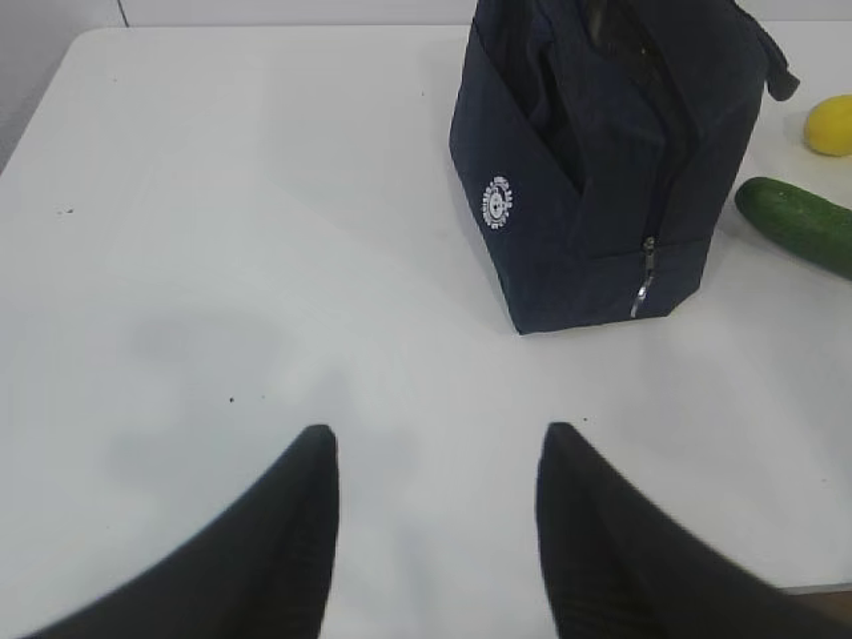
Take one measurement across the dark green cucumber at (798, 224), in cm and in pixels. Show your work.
Real size ≈ 3.9 cm
Edges: (787, 249), (812, 195)
Apparent size = sqrt((812 - 787)^2 + (249 - 195)^2) = 60 px
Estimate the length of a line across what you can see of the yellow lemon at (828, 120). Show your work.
Real size ≈ 4.1 cm
Edges: (828, 100), (828, 155)
Apparent size = 155 - 100 = 55 px
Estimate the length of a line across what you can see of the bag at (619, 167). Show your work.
Real size ≈ 18.1 cm
Edges: (455, 167), (738, 167)
Apparent size = 738 - 455 = 283 px
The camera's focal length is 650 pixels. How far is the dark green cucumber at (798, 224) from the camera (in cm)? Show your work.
Depth = focal length * real size / apparent size = 650 * 3.9 / 60 = 42.2 cm
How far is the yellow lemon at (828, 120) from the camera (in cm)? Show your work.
Depth = focal length * real size / apparent size = 650 * 4.1 / 55 = 48.5 cm
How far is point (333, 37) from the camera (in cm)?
58.4
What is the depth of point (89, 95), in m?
0.525
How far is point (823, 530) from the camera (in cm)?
32.5
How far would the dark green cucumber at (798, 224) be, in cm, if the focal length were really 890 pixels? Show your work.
Depth = focal length * real size / apparent size = 890 * 3.9 / 60 = 57.9 cm
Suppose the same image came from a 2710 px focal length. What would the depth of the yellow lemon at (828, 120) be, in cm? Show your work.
Depth = focal length * real size / apparent size = 2710 * 4.1 / 55 = 202.0 cm
